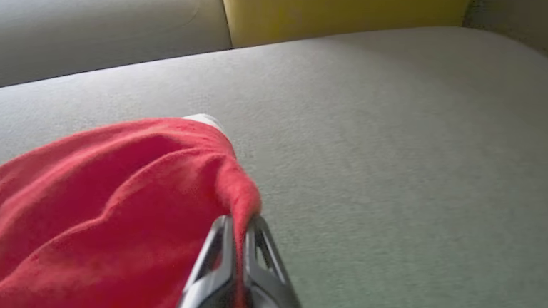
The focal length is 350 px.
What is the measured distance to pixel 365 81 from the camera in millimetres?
311

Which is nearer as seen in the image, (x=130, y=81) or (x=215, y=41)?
(x=130, y=81)

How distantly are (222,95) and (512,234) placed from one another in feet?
0.723

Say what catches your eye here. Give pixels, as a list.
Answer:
- folded red garment (62,252)

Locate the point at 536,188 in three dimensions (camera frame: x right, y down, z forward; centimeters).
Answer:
(15.7, 2.1, 22.5)

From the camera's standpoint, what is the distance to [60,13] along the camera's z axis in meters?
0.482

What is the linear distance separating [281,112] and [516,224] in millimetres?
165

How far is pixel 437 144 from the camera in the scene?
252mm

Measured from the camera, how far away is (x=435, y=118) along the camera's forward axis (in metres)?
0.273

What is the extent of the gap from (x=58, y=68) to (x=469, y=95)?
486 millimetres

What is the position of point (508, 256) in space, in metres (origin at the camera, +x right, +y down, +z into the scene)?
(0.123, 0.054, 0.191)

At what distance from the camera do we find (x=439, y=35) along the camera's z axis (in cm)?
37.4

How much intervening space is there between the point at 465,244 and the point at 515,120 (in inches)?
4.98

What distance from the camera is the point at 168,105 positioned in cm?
28.9

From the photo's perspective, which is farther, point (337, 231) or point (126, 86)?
point (126, 86)

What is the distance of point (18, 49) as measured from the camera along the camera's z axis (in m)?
0.459

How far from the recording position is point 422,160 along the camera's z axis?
0.790 feet
